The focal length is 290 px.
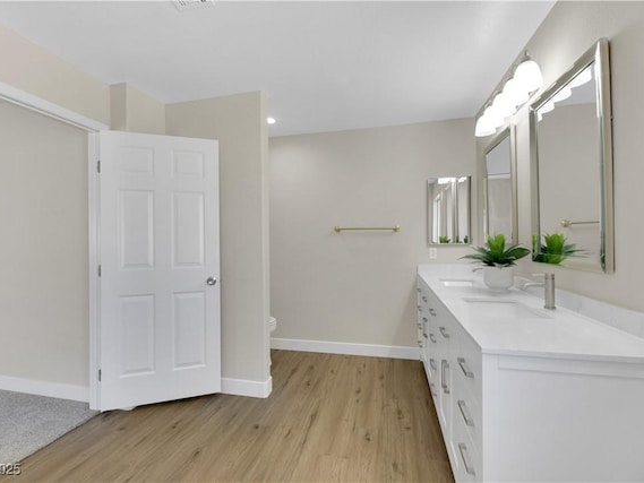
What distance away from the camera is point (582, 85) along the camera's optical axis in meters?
1.31

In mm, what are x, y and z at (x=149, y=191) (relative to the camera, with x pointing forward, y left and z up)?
(2093, 1231, 357)

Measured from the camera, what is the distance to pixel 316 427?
189 centimetres

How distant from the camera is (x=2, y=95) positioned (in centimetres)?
160

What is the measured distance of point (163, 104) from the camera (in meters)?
2.49

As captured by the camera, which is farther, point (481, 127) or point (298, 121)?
point (298, 121)

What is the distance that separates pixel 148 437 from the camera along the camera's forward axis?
5.86ft

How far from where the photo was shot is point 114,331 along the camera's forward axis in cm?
202

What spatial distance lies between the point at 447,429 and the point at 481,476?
0.61 meters

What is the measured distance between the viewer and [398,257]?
119 inches

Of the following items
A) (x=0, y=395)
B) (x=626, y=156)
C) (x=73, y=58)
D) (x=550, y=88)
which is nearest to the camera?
(x=626, y=156)

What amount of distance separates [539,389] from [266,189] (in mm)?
2026

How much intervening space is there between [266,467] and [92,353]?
1461mm

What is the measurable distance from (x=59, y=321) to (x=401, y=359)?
9.72 feet

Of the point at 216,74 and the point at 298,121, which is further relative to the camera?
the point at 298,121

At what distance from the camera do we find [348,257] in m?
3.16

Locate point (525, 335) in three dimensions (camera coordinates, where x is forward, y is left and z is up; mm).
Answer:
(1061, -729, -336)

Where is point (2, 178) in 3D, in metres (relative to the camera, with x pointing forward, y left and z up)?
(2.32, 2.54, 0.50)

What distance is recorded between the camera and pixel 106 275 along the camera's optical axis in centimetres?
200

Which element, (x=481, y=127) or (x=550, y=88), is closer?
(x=550, y=88)

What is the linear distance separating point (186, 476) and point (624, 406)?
183 centimetres

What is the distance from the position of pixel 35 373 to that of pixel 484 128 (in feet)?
12.8

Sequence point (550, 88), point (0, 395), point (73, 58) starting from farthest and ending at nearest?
point (0, 395) → point (73, 58) → point (550, 88)
